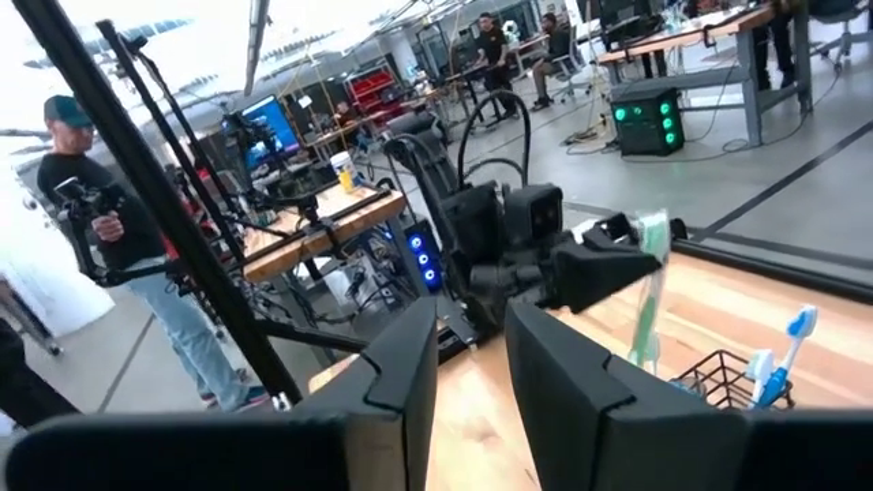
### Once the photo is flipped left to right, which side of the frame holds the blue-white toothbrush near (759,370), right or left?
left

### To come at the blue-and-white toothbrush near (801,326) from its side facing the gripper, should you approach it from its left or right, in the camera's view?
left

